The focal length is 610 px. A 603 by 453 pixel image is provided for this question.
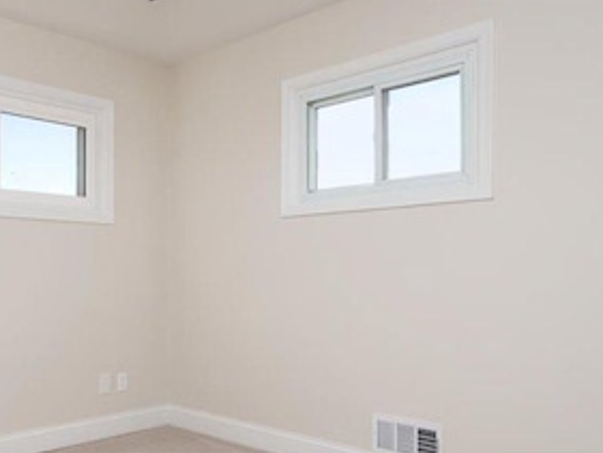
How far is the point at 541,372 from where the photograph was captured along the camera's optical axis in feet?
9.68

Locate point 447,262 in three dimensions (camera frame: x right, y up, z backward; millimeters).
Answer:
(678, -193, -3246)

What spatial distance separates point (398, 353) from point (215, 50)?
2.37m

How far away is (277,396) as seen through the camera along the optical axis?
148 inches

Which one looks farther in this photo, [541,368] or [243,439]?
[243,439]

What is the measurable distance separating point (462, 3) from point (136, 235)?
2366 mm

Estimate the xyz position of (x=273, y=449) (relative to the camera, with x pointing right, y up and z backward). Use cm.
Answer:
(-18, -137, -371)

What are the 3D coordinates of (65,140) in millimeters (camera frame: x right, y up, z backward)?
(-1564, 575, -3905)

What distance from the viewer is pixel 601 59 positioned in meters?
2.94

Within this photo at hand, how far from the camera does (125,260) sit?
4102 millimetres

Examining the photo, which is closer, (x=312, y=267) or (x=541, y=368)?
(x=541, y=368)

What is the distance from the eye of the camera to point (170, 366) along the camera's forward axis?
4341mm

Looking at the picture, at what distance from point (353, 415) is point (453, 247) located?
41.2 inches

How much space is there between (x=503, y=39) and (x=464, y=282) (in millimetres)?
1124

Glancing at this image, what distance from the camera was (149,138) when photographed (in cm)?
437

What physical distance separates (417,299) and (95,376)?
6.80 ft

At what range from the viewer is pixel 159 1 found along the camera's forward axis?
3.46 m

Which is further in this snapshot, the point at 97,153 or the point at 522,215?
the point at 97,153

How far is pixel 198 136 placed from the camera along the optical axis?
437cm

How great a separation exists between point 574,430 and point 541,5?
1.85m

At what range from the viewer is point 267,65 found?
13.2ft
